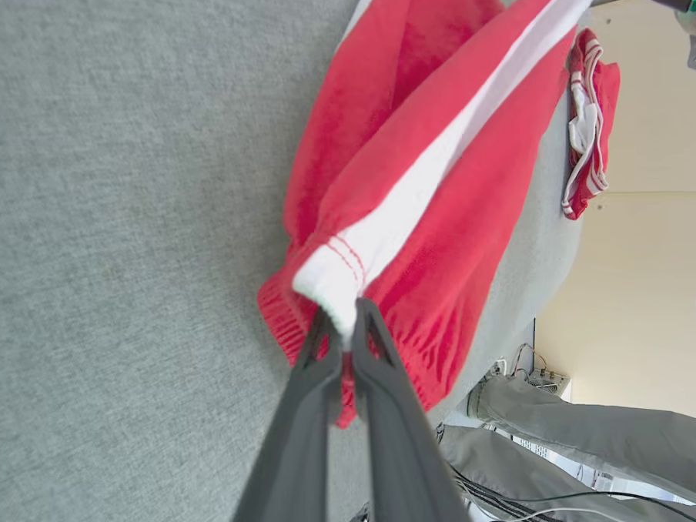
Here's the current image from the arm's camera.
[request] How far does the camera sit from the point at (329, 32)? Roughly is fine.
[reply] 16 cm.
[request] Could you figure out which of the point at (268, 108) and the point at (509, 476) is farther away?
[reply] Looks like the point at (509, 476).
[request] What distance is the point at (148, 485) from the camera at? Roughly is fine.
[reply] I'd estimate 14 cm.
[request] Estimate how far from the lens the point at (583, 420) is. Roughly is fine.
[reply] About 65 cm.
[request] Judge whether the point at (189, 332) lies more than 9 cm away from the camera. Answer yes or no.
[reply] Yes
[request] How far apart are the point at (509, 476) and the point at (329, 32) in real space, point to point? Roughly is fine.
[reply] Just about 68 cm.
